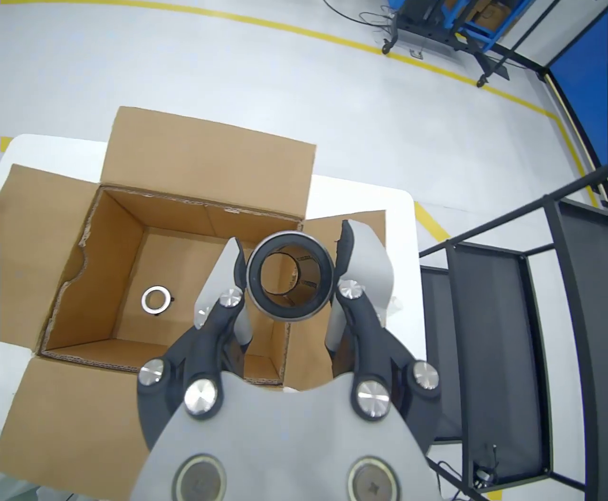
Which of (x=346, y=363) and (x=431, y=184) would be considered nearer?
(x=346, y=363)

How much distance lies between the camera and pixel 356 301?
0.08 meters

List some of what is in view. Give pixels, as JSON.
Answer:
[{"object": "hollow metal sleeve", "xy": [290, 282]}]

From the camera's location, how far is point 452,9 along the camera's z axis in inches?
64.91

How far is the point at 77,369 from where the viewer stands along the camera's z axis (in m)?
0.24

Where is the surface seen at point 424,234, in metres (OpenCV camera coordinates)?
(0.762, -0.044, 1.315)

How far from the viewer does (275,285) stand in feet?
1.53

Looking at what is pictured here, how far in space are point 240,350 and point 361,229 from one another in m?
0.08

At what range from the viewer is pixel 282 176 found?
350mm

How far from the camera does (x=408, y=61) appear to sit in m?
1.90

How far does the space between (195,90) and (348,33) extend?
150.4 cm

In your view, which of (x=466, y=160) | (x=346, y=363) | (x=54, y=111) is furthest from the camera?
(x=466, y=160)

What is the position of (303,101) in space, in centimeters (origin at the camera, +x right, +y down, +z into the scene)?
(5.2, -95.8, 151.0)

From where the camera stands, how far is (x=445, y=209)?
1.41m

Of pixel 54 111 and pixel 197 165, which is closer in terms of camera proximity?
pixel 197 165

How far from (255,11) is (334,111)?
1.22m

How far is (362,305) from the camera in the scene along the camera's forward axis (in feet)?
0.27

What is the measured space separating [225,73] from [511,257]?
1.92 m
